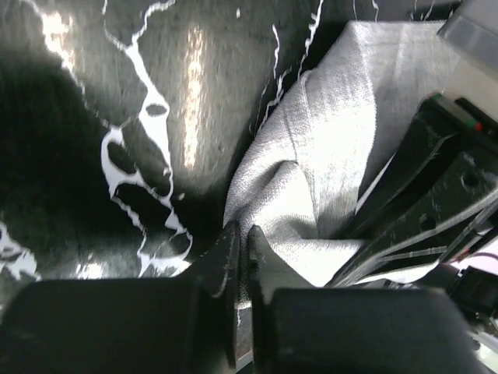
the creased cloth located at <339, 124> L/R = right
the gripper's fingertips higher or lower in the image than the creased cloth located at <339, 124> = lower
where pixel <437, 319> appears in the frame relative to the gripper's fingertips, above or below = below
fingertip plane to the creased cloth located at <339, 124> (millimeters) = 32
